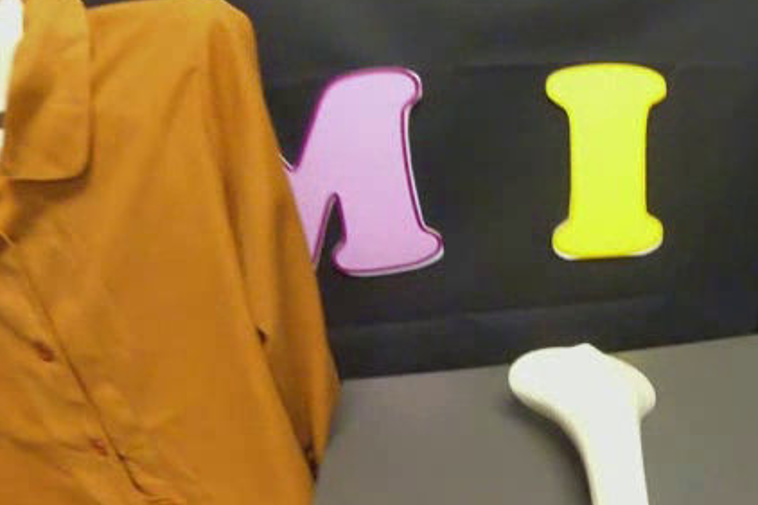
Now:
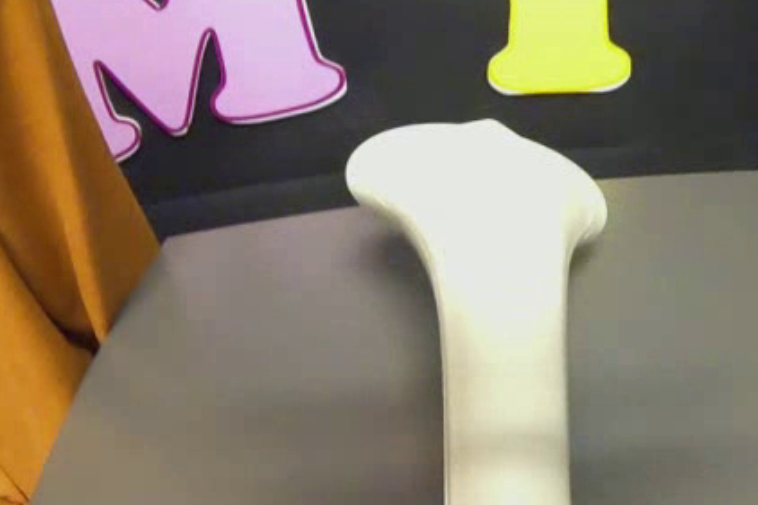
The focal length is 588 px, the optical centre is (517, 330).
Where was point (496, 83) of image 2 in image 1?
[560, 250]
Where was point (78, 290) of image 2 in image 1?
[313, 425]
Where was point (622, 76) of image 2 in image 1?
[656, 241]
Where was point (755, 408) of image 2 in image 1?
[755, 492]
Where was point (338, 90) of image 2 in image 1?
[436, 253]
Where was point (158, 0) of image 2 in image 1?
[284, 163]
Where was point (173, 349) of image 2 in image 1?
[390, 465]
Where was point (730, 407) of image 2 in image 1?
[741, 492]
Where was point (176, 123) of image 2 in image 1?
hidden
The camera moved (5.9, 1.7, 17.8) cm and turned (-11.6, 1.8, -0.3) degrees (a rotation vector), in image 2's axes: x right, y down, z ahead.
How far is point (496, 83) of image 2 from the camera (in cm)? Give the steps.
Same point in image 1: (560, 250)
Lens distortion: too large to triangulate
Depth: about 59.3 cm
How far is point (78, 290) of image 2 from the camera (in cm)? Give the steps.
Same point in image 1: (313, 425)
Lens distortion: too large to triangulate
Depth: about 25.0 cm
